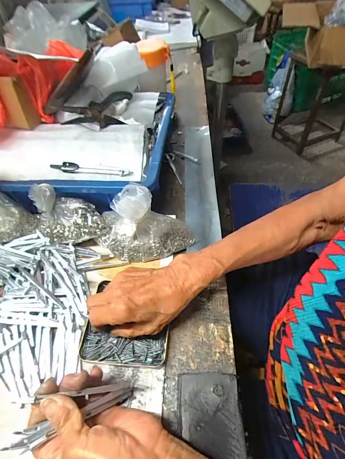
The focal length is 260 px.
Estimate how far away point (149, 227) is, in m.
0.300
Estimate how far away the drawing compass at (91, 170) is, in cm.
37.2
